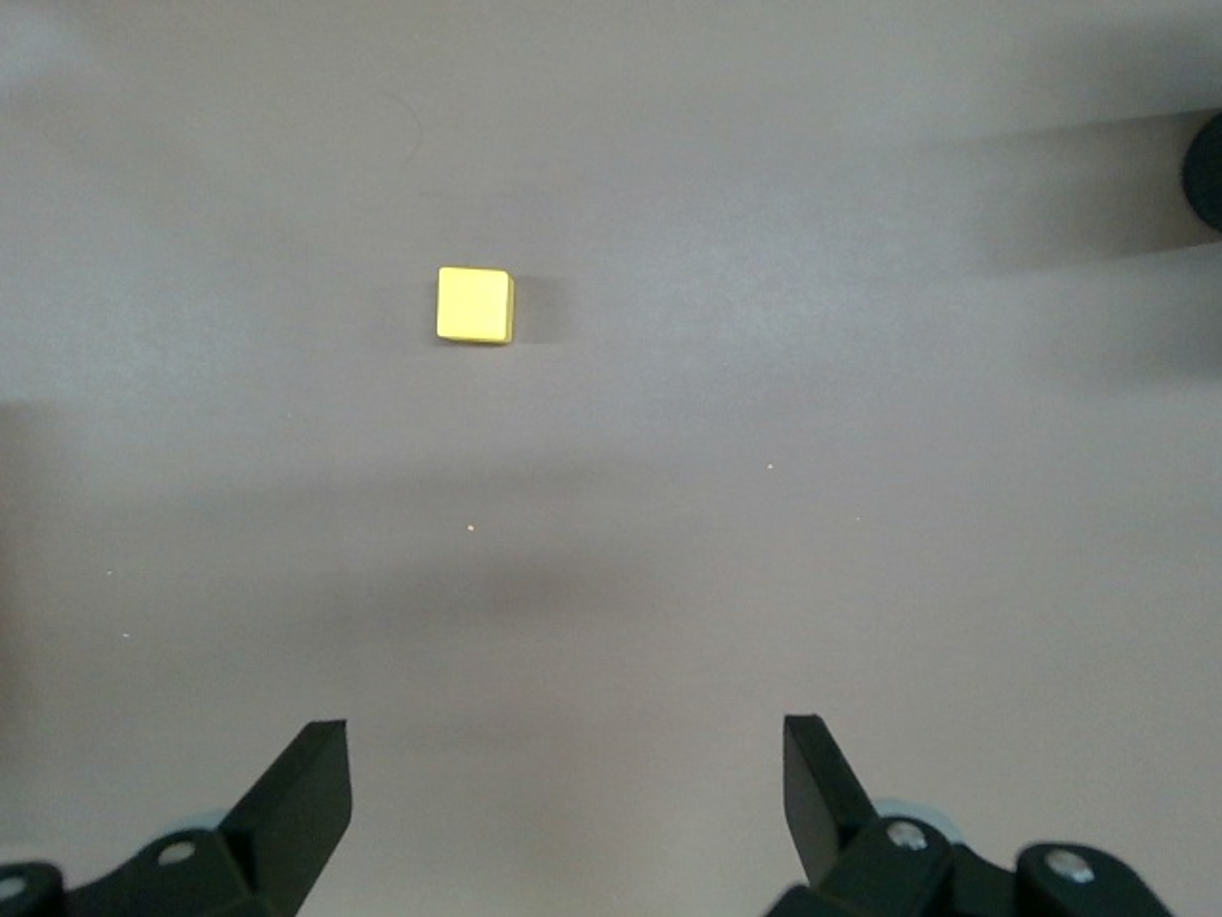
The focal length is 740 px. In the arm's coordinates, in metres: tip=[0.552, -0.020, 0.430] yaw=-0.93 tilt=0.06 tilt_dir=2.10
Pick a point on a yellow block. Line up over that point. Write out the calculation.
Yellow block: at (472, 295)
Going straight down, the gripper lands at: (629, 477)
Offset right in the image ≈ -0.110 m
Offset up in the image ≈ 0.139 m
Image right, in the arm's axes = (cos(yaw), sin(yaw)) = (cos(-0.93), sin(-0.93)) = (0.598, -0.802)
Image up, in the arm's axes = (-sin(yaw), cos(yaw)) = (0.802, 0.598)
Move = offset right · image right + offset up · image up = -0.110 · (0.598, -0.802) + 0.139 · (0.802, 0.598) = (0.046, 0.171) m
New position = tip + move = (0.552, -0.020) + (0.046, 0.171) = (0.598, 0.151) m
Length of the move = √(0.046² + 0.171²) = 0.177 m
Lined up already (within 0.02 m)? 0.177 ≥ 0.02, so no
